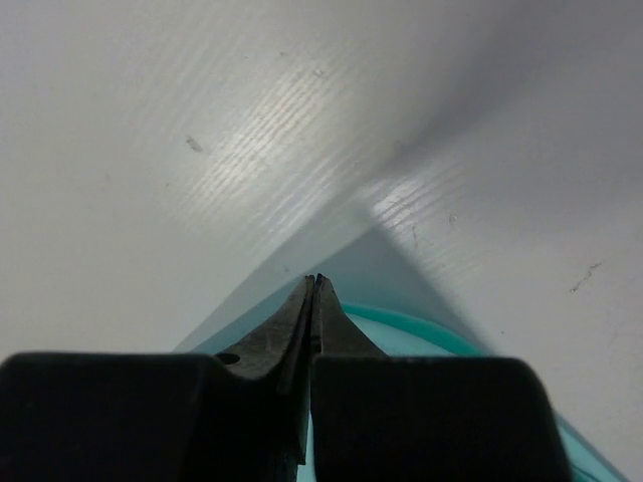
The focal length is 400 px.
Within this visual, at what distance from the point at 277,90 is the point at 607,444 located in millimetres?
267

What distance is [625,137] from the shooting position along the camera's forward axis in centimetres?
13.6

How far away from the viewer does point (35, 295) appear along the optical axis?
254 millimetres

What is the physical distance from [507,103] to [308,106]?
7.2 cm

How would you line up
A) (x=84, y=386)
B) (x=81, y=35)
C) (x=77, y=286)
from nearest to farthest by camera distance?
1. (x=84, y=386)
2. (x=81, y=35)
3. (x=77, y=286)

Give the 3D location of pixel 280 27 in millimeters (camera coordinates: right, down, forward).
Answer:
(-17, -74, 138)

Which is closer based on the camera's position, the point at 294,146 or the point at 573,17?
the point at 573,17

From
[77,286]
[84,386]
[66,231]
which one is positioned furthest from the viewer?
[77,286]

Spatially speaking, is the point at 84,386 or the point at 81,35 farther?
the point at 81,35

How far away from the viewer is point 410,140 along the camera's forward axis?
0.494 feet

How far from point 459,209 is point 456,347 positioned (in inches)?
3.13

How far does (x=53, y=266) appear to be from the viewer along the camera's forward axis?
234mm

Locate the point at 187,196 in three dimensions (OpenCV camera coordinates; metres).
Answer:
(-0.067, -0.020, 0.186)

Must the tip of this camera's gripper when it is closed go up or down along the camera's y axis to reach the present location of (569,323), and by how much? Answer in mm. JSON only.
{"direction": "down", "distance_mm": 22}

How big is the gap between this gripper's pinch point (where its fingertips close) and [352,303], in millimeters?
59

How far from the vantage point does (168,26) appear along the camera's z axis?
14.5 centimetres

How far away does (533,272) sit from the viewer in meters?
0.173

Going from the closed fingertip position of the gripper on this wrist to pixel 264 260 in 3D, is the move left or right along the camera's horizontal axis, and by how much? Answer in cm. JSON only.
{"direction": "left", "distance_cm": 2.7}

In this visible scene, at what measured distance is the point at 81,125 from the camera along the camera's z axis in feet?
0.575

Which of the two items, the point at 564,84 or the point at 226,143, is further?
the point at 226,143

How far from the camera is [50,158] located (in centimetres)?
18.9

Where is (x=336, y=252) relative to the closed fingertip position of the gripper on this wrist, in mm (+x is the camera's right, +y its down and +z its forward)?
(8, -12, 38)

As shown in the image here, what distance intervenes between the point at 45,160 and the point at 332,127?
144 mm

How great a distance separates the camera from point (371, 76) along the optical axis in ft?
0.462

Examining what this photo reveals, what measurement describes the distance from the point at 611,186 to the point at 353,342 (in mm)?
124

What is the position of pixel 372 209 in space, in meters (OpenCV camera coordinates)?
(0.018, -0.013, 0.171)

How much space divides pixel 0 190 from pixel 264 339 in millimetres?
206
